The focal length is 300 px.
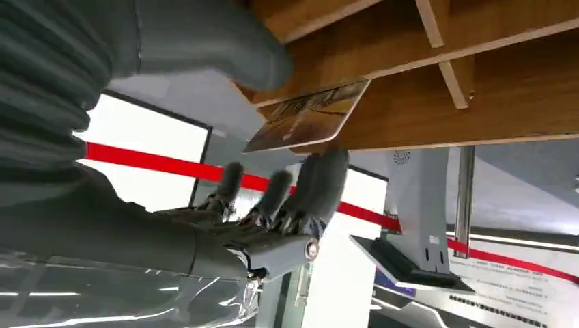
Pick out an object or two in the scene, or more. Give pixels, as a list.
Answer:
- card [307, 116]

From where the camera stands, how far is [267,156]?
13.141 feet

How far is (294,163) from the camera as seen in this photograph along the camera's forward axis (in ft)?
13.757

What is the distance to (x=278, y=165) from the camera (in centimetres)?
436.6
